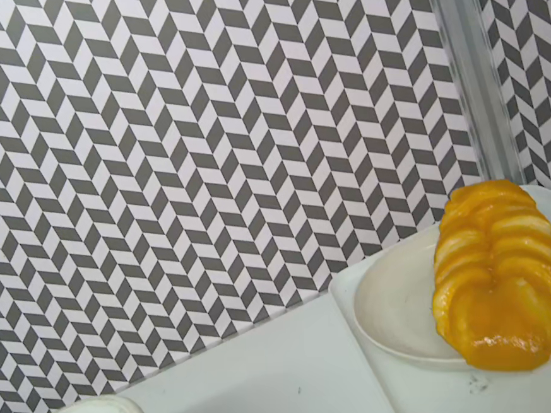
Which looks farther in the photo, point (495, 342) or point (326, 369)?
point (326, 369)

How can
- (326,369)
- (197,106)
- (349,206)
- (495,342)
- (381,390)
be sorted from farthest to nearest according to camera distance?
(349,206) > (197,106) > (326,369) > (381,390) > (495,342)

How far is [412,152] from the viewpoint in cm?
53.4

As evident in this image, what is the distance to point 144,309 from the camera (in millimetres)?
544

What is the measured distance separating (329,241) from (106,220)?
279mm

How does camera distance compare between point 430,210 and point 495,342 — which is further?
point 430,210

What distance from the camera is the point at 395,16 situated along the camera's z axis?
0.486 m

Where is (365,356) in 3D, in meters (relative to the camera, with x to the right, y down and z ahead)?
(0.084, 0.137, 0.433)

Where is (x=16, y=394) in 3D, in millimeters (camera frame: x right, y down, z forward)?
(-366, 249, 549)

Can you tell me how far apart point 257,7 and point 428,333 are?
0.351 metres

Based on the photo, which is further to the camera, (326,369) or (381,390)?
(326,369)

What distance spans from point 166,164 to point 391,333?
294 millimetres

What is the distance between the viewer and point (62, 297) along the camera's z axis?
521 millimetres

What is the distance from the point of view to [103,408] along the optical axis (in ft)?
0.895

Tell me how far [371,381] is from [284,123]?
0.879 ft

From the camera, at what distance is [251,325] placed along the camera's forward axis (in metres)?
0.572

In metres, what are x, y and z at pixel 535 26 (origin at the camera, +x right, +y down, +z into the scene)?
(0.241, -0.160, 0.445)

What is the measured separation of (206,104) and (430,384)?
0.338 m

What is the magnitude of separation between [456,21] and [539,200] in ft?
0.697

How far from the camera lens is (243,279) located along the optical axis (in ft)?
1.808

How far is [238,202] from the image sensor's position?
0.520 metres

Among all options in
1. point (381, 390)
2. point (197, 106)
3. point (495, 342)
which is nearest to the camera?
point (495, 342)

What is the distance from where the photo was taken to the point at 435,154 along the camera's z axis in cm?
53.8
